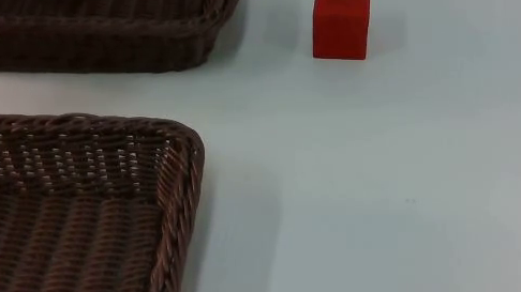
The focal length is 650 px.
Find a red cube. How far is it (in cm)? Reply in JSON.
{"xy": [343, 2], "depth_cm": 57.0}
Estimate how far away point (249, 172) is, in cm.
51.3
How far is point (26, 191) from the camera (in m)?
0.490
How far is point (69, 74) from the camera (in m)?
0.594
